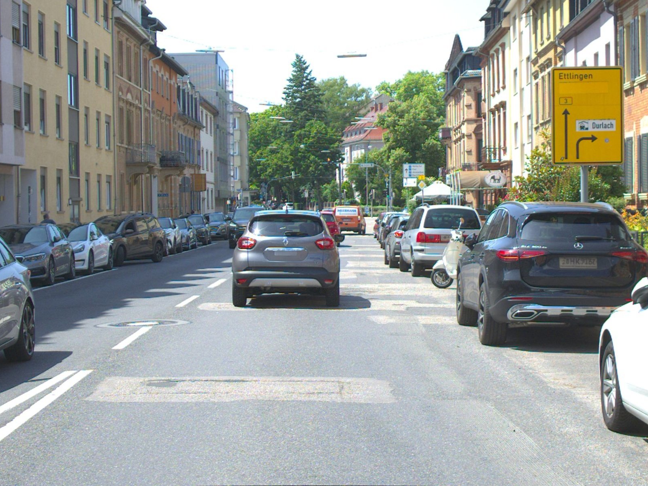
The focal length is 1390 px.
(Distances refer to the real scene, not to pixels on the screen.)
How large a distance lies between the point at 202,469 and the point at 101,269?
1143 inches

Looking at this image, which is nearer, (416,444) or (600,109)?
(416,444)

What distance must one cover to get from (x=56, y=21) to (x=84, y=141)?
669cm

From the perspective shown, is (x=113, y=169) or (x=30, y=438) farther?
(x=113, y=169)

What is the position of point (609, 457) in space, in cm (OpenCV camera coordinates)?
(182, 136, 891)

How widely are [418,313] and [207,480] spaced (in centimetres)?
1333

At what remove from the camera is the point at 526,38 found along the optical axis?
70.5m

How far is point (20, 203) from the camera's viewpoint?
149 ft

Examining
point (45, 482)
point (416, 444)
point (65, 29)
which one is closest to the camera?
point (45, 482)

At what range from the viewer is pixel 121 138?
215 ft

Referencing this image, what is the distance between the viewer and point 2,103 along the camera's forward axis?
40.1m

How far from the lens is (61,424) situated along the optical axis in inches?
402

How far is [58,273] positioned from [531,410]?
72.1 feet

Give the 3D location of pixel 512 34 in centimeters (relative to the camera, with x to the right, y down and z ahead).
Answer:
(1037, -1136, 7622)

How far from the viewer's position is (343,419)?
34.7 ft

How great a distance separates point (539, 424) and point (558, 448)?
38.5 inches

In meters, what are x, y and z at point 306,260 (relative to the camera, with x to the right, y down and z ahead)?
(-0.27, 0.27, 21.61)

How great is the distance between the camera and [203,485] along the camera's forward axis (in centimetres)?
796

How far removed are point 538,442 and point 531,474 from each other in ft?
3.78

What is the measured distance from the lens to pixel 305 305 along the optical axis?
22628mm

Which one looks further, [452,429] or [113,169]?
[113,169]

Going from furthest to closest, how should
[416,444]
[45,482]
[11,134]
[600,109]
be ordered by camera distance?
[11,134] → [600,109] → [416,444] → [45,482]

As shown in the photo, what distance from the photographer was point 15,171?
43.7m
